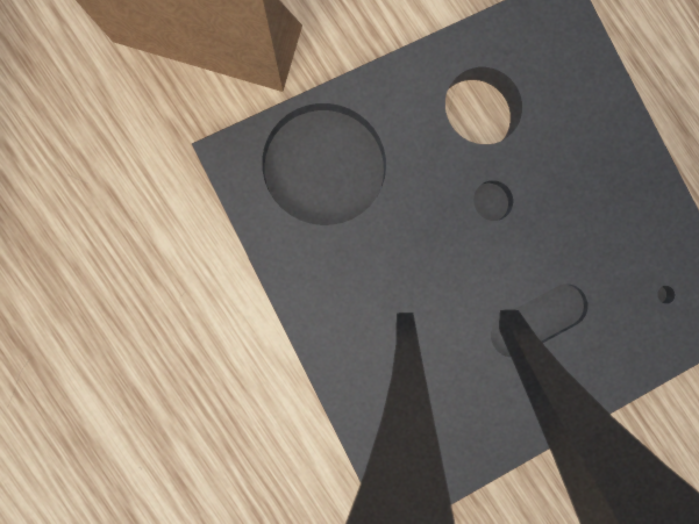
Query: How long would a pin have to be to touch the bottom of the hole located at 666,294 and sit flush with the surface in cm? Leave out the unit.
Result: 0.5
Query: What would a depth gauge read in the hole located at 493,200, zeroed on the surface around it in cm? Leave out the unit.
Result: 0.6
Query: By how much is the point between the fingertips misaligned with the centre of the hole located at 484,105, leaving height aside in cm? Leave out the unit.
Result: 8.6
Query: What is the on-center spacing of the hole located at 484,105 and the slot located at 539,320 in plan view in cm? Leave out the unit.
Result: 9.0
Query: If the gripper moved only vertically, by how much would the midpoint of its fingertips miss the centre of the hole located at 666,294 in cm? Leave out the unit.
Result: 10.0
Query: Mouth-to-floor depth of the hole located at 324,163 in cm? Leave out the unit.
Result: 0.9
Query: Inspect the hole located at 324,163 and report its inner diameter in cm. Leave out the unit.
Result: 4.9
